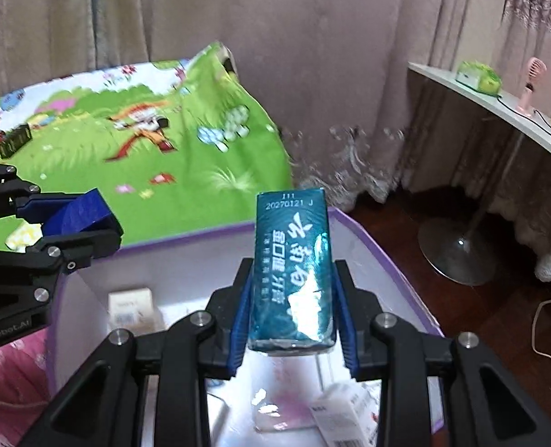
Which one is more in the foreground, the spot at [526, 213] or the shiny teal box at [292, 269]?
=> The shiny teal box at [292, 269].
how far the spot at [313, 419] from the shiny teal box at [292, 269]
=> About 20cm.
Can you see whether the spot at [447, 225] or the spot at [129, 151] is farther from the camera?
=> The spot at [447, 225].
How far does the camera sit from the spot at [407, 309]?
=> About 23cm.
